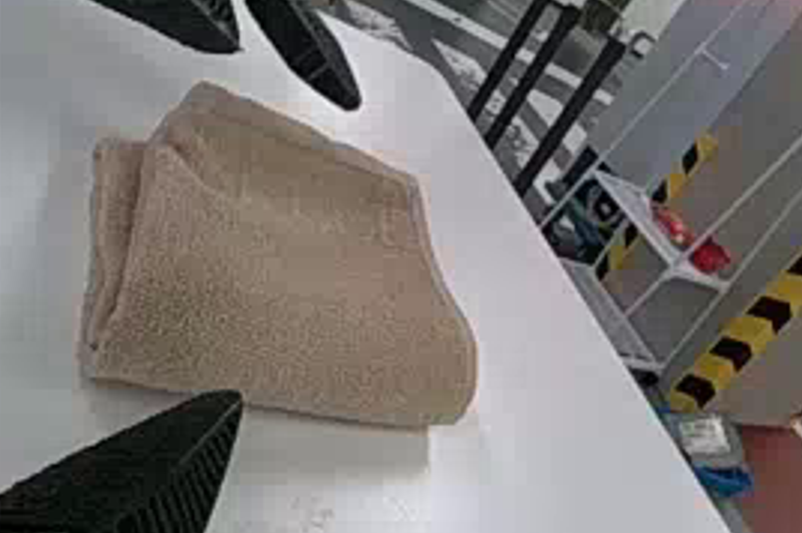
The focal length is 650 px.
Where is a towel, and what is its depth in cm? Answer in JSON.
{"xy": [267, 291], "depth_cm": 29.0}
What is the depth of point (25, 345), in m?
0.265
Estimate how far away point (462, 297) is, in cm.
48.6
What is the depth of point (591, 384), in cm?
48.4
